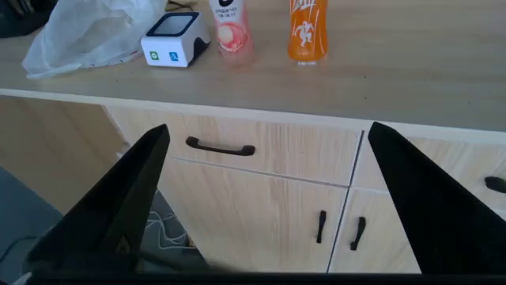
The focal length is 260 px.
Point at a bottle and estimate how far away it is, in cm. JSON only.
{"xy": [236, 47], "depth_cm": 43.8}
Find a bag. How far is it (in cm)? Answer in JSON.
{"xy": [93, 31], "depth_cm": 70.0}
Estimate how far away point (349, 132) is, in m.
0.372
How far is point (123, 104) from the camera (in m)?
0.469
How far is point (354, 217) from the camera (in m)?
0.551
